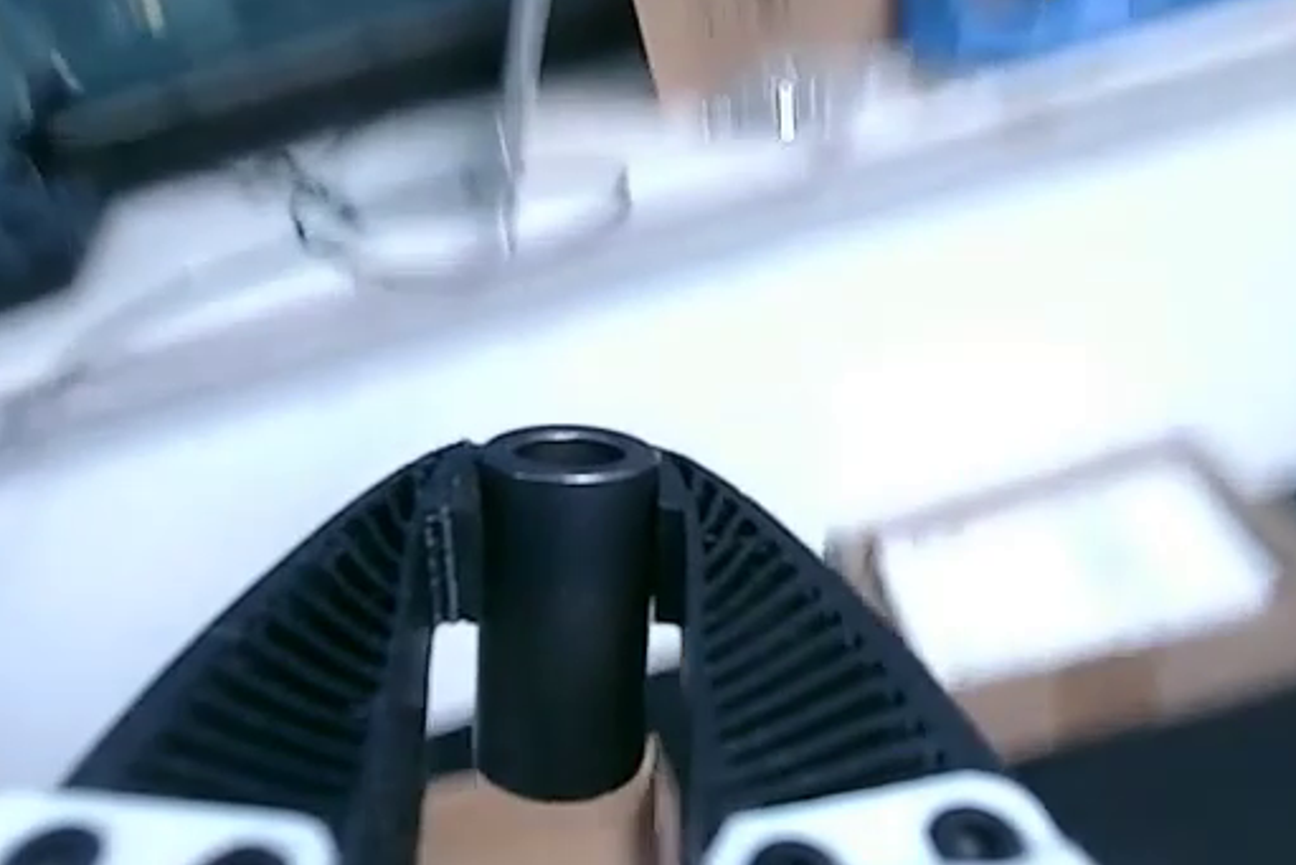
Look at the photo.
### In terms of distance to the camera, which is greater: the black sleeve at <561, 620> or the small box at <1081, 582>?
My answer is the small box.

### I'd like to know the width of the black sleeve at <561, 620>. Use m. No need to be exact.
Just about 0.02 m.

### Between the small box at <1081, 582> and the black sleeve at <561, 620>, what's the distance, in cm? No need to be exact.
Straight line: 48 cm.

